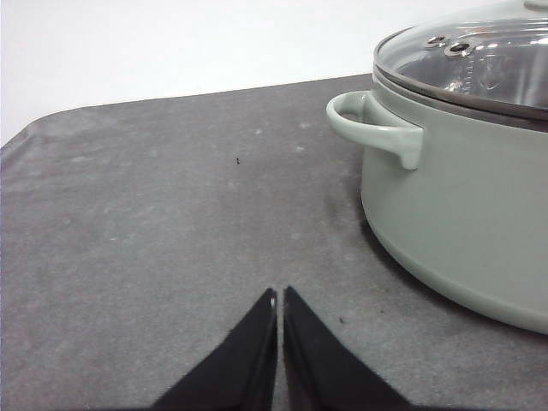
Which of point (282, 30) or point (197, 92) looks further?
point (197, 92)

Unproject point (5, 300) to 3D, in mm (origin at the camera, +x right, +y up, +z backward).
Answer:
(-219, -75, -305)

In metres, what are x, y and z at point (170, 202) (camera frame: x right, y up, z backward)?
(-0.120, 0.002, -0.408)

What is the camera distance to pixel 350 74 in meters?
0.723

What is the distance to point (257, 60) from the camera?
2.278ft

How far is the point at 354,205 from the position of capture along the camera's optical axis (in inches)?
14.69

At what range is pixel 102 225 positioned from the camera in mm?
381

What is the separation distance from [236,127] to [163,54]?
230 millimetres

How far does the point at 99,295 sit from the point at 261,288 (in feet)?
0.412

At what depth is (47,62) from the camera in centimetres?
66.8

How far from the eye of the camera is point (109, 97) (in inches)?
27.97

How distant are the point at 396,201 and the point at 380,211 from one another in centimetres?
2.3

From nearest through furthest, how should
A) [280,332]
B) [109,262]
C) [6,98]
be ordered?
[280,332], [109,262], [6,98]

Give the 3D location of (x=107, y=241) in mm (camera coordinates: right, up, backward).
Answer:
(-163, -34, -358)

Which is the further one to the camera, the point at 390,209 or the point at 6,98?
the point at 6,98

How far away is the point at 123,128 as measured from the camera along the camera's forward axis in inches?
23.82

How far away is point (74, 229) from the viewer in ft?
1.245

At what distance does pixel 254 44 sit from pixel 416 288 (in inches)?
21.45

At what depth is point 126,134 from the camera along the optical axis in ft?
1.919

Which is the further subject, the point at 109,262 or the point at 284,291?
the point at 109,262

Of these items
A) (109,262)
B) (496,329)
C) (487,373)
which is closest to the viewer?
(487,373)

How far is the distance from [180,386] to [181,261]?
26.1cm

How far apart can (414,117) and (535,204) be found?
0.237 feet
